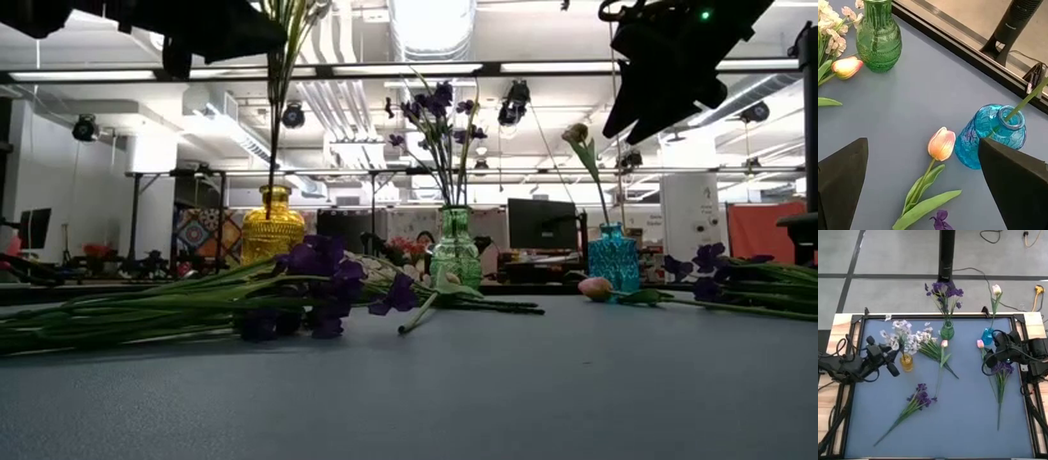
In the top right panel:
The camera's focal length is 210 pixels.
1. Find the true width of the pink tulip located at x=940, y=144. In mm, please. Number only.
35
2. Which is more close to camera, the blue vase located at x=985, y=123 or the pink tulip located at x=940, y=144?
blue vase
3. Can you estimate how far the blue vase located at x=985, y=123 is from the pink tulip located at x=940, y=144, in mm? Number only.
69
